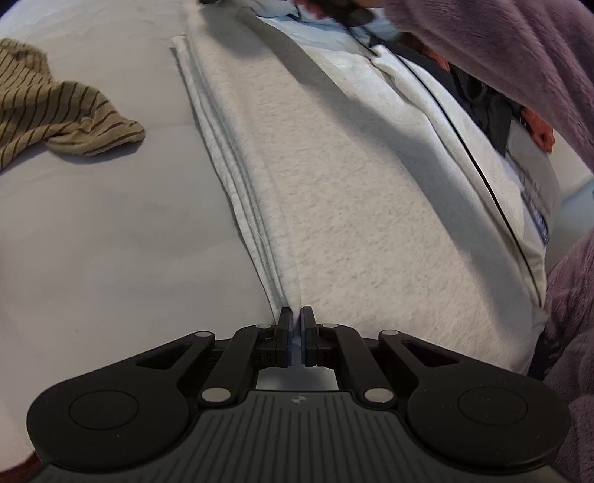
Which one is less deep in the scene, the folded garment located at 334,208 or the bed located at 111,230?
the bed
Is it pixel 175,351 or pixel 193,260 that's closer to the camera?
pixel 175,351
distance camera pixel 379,191
I need it in centimetres.
22.1 cm
Which is closer to the camera if you compare pixel 245,275 and pixel 302,142?
pixel 245,275
How far from the camera would you say pixel 89,105 is? I need it in centimetres.
14.7 cm
